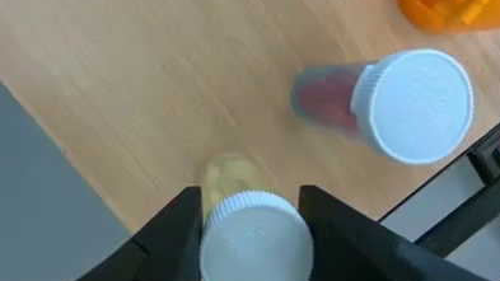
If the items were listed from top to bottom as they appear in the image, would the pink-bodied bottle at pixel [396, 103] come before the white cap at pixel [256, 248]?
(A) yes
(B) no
(A)
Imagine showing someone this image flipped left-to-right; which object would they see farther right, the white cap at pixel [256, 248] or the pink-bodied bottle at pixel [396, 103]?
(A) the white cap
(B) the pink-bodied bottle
(A)
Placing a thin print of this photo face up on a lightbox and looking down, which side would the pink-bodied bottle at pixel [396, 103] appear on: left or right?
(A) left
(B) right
(B)
